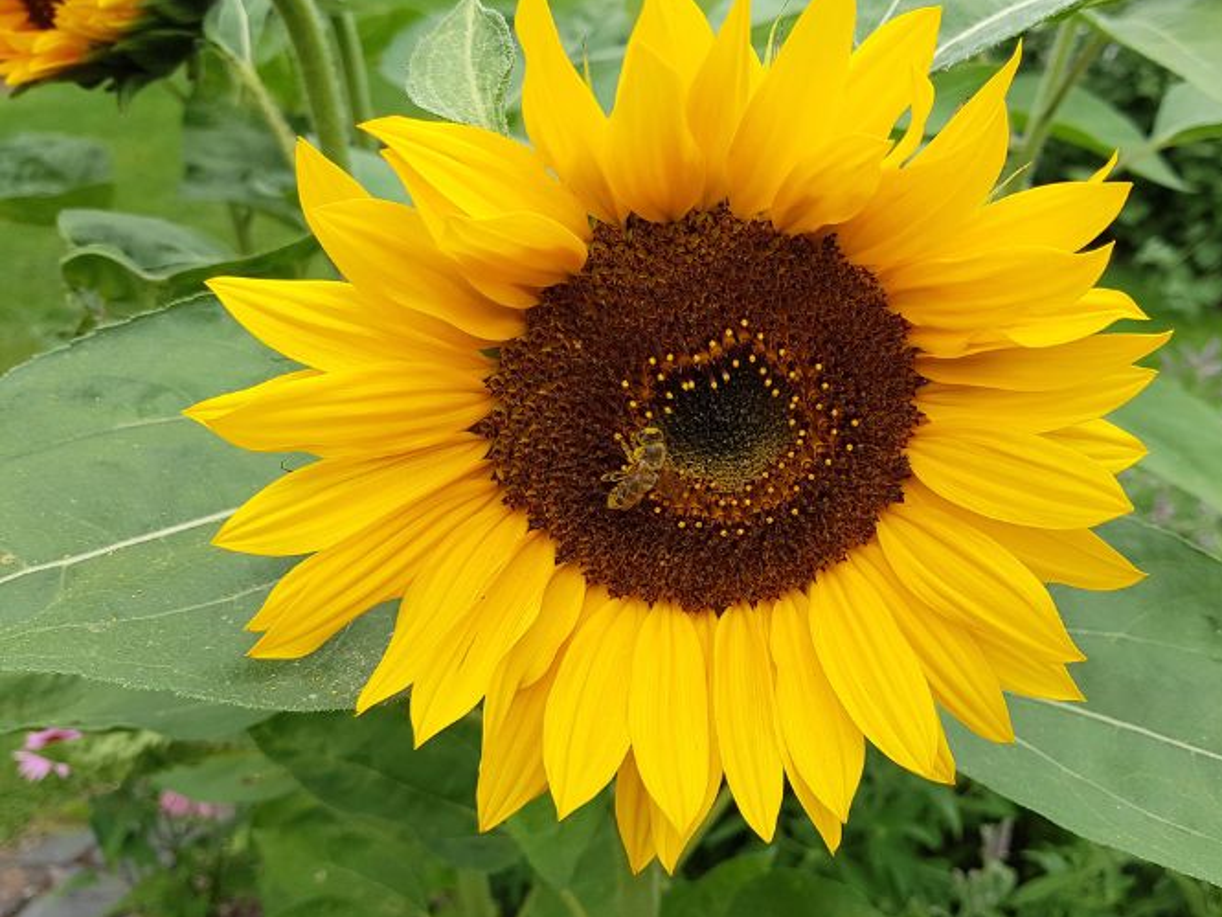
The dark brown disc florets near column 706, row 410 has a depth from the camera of 345 mm.
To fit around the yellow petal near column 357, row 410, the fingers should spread 12 mm.
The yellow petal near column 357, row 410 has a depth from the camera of 293 mm.
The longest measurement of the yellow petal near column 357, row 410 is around 45 mm.
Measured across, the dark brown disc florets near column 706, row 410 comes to 63 mm.
